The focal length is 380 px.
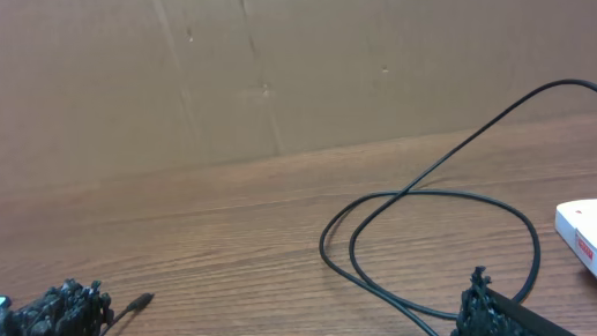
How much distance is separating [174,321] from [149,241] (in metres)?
0.17

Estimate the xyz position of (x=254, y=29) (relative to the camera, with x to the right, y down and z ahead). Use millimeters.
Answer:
(-68, -214, 575)

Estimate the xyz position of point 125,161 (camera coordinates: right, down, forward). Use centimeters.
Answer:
(-33.8, -1.4, 71.5)

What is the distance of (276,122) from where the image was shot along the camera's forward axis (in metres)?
0.64

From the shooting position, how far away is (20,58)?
2.147 feet

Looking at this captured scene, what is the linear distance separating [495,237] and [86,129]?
2.288ft

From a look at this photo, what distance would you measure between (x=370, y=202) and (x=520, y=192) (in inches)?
6.44

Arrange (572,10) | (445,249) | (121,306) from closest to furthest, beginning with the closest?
1. (445,249)
2. (121,306)
3. (572,10)

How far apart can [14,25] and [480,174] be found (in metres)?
0.78

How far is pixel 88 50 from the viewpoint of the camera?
0.63 m

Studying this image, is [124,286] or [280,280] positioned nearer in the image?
[280,280]

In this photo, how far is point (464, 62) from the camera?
1.812 ft

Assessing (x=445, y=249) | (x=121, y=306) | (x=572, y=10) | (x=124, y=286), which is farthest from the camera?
(x=572, y=10)

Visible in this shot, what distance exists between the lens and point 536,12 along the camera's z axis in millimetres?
512

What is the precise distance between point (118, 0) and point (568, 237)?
667 millimetres

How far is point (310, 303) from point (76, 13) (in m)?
0.60

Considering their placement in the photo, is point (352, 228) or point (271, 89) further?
point (271, 89)

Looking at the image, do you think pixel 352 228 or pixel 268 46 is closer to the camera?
pixel 352 228

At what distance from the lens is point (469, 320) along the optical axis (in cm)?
9.4

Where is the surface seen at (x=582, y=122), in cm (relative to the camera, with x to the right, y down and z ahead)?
(39.2, -6.2, 53.0)

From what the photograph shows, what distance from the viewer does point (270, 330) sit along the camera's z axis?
322 mm

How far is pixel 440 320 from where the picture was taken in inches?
11.69

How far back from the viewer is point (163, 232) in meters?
0.51
